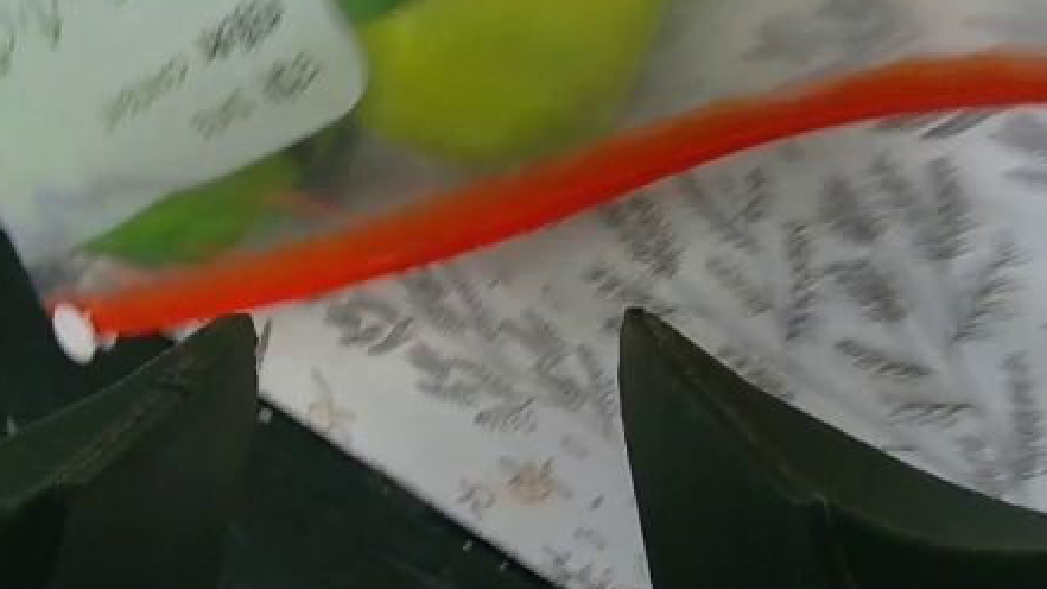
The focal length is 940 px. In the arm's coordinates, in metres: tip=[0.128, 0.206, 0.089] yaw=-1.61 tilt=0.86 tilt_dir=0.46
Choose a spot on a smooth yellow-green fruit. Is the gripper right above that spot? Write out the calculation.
Smooth yellow-green fruit: at (516, 51)
Where the gripper would land: (603, 257)
Error right in the picture ~ 0.007 m, ignoring height (the point only appears left of the landing spot because of the viewpoint)
Error up in the picture ~ 0.045 m
Picture right, in the arm's axes = (cos(yaw), sin(yaw)) = (cos(-1.61), sin(-1.61)) = (-0.039, -0.999)
Picture up, in the arm's axes = (-sin(yaw), cos(yaw)) = (0.999, -0.039)
Move = error right * picture right + error up * picture up = 0.007 * (-0.039, -0.999) + 0.045 * (0.999, -0.039) = (0.045, -0.009) m
New position = tip + move = (0.128, 0.206) + (0.045, -0.009) = (0.173, 0.197) m
Length of the move = sqrt(0.045**2 + (-0.009)**2) = 0.046 m
Lined up (within 0.02 m)? 0.046 >= 0.02, so no
